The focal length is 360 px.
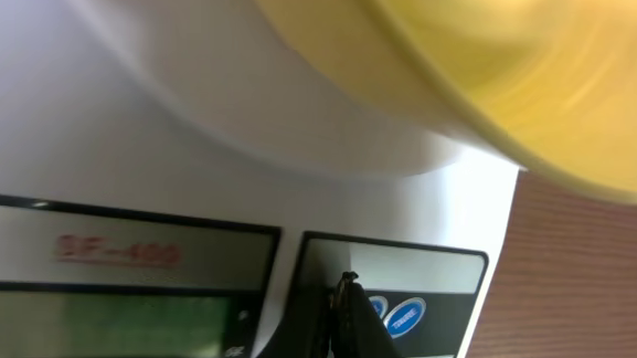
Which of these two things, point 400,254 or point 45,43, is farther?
point 400,254

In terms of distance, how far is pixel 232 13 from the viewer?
2.81 inches

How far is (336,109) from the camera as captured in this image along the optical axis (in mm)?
84

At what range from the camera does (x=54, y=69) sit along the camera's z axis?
0.065 m

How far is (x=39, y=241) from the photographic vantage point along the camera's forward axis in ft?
0.232

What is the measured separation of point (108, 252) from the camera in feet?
0.247

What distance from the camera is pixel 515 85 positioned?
0.294 feet

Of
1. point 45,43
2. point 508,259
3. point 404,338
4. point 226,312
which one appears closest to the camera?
point 45,43

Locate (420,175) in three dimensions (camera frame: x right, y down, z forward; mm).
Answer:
(28, -1, 99)

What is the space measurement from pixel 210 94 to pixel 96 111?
2.1cm

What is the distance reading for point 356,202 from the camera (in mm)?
93

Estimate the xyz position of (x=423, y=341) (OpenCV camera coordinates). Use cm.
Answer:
(3.4, 5.3, 11.4)

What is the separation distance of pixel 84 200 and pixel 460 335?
0.117 metres

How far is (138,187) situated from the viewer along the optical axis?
7.5 centimetres

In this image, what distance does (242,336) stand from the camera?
0.091 meters

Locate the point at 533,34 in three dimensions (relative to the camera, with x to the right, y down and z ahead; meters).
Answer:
(0.057, -0.038, 0.091)

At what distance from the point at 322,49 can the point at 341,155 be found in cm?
2.5

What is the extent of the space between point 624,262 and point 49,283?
249 millimetres

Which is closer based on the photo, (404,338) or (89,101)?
(89,101)

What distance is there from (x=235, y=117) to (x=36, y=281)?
1.98 inches

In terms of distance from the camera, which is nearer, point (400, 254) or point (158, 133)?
point (158, 133)

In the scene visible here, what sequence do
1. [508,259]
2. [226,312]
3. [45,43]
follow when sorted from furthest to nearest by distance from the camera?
[508,259] → [226,312] → [45,43]

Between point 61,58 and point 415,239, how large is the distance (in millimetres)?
92
